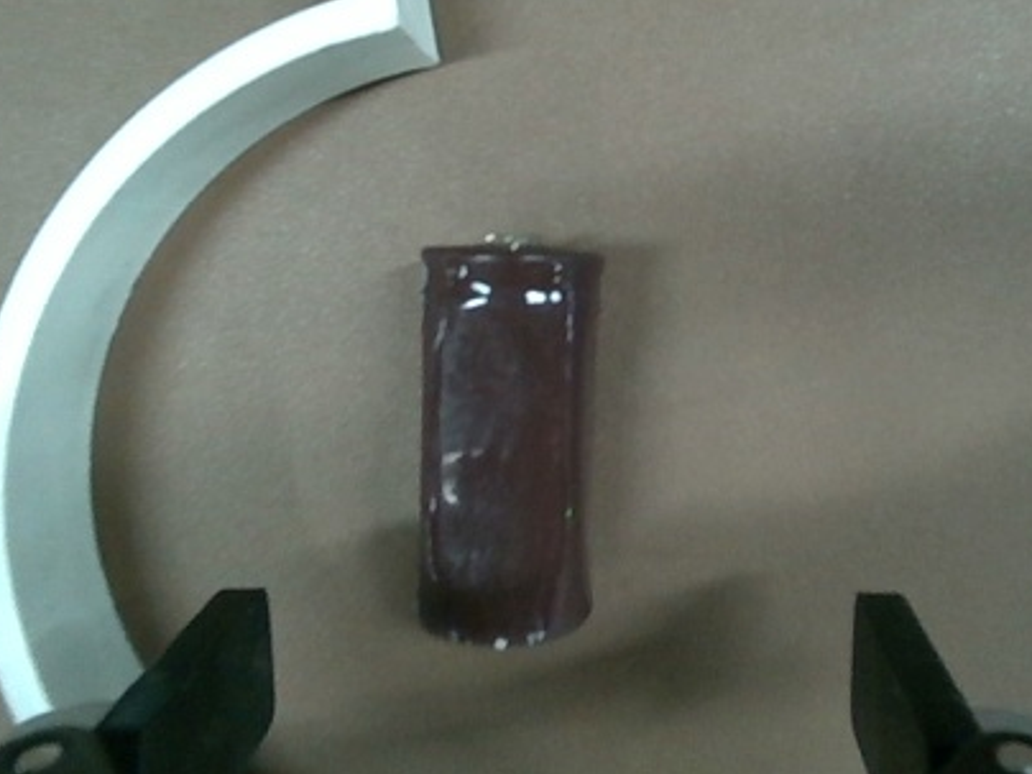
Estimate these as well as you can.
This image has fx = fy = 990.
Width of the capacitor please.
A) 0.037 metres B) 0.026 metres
B
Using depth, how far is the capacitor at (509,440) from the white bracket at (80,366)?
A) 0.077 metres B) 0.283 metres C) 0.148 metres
A
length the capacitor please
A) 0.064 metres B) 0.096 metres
A
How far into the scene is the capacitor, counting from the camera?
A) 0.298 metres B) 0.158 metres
B
